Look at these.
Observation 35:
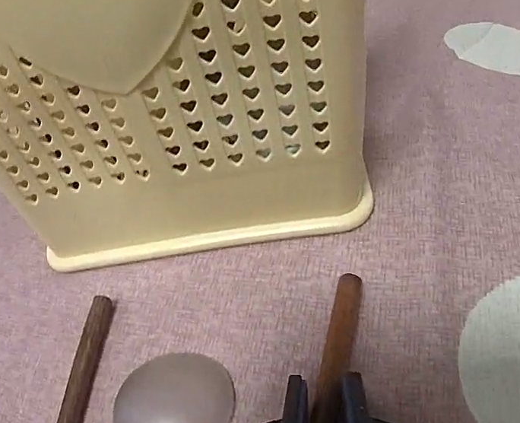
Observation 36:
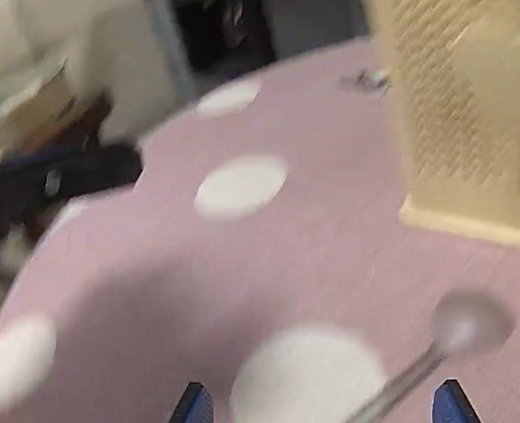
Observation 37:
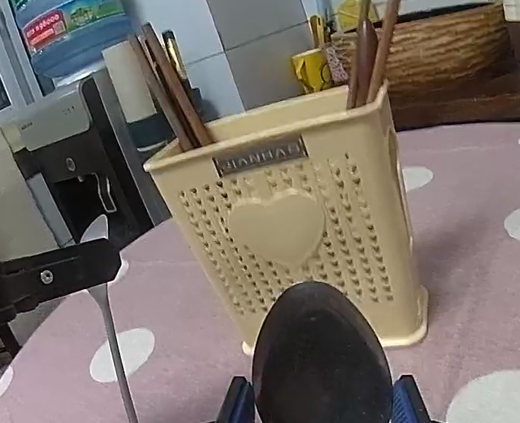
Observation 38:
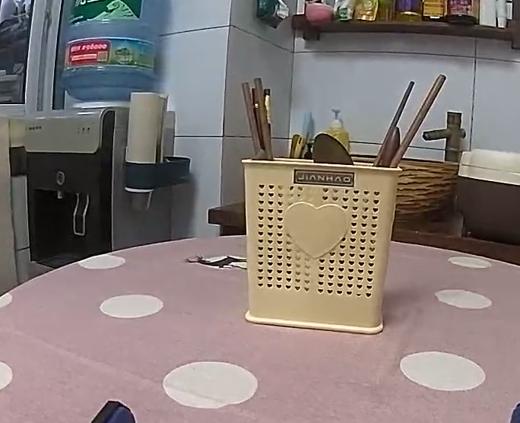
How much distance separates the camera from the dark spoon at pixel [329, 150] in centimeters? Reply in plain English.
The dark spoon at pixel [329, 150] appears at a camera distance of 44 cm.
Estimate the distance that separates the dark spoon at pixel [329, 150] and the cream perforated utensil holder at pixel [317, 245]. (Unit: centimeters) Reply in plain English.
The real-world distance between the dark spoon at pixel [329, 150] and the cream perforated utensil holder at pixel [317, 245] is approximately 9 cm.
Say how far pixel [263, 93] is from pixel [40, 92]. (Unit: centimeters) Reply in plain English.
distance from pixel [263, 93] to pixel [40, 92] is roughly 105 cm
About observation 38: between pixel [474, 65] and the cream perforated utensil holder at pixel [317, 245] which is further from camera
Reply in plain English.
Between pixel [474, 65] and the cream perforated utensil holder at pixel [317, 245], the one lying at greater depth is pixel [474, 65].
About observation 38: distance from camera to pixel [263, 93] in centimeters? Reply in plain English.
The distance between the lens and pixel [263, 93] is 48 cm.
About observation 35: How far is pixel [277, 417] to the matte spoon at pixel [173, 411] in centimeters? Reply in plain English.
The real-world distance between pixel [277, 417] and the matte spoon at pixel [173, 411] is approximately 3 cm.
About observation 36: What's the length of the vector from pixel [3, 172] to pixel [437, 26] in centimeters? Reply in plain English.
The real-world distance between pixel [3, 172] and pixel [437, 26] is approximately 18 cm.
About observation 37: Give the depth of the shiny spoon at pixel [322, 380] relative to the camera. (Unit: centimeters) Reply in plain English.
Relative to the camera, the shiny spoon at pixel [322, 380] sits at a depth of 12 cm.
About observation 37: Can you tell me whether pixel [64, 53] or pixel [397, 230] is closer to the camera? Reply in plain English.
Between pixel [64, 53] and pixel [397, 230], the one that comes first in depth is pixel [397, 230].
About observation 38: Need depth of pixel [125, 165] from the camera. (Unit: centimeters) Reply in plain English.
As far as I can tell, pixel [125, 165] is 110 cm from the camera.
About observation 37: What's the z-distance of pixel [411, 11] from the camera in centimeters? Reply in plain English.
Pixel [411, 11] has a depth from the camera of 112 cm.
